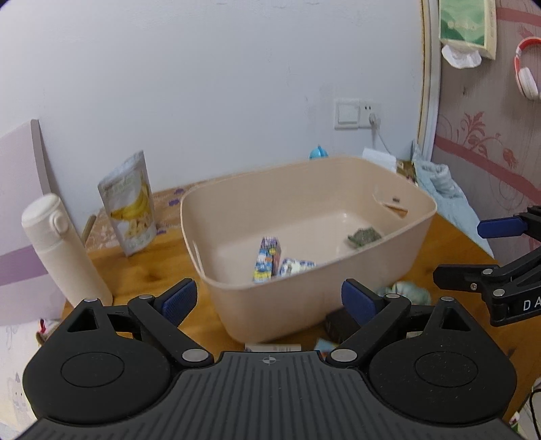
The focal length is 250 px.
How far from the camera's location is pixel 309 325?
0.865ft

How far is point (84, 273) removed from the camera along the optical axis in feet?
0.83

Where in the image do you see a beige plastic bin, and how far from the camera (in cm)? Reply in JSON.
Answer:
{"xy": [389, 244], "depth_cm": 22.5}

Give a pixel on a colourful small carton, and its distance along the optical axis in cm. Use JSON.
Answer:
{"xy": [267, 259], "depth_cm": 34.1}

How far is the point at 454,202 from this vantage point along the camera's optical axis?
1.868 ft

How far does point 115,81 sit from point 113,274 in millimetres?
419

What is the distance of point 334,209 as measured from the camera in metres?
0.44

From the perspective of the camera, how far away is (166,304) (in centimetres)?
10.1

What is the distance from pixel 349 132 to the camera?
70.4 centimetres

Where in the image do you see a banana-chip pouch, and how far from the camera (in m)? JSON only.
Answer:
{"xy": [130, 203], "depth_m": 0.376}

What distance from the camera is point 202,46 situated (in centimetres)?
45.6

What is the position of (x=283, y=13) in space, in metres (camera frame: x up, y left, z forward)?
(0.510, -0.034, 0.461)

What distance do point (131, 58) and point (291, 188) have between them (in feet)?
1.52

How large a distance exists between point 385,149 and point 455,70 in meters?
0.41

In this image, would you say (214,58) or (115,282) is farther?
(214,58)

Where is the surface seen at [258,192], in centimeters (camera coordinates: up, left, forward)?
(4.4, 1.7, 37.7)

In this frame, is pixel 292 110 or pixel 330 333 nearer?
pixel 330 333

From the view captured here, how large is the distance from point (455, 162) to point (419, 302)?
727mm

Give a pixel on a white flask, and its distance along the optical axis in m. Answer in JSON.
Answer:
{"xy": [64, 250], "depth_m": 0.222}

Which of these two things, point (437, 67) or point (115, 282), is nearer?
point (115, 282)

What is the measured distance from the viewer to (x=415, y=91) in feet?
2.28

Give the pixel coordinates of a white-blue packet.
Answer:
(296, 266)

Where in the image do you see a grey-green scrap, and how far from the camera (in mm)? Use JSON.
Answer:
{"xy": [365, 235], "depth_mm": 347}
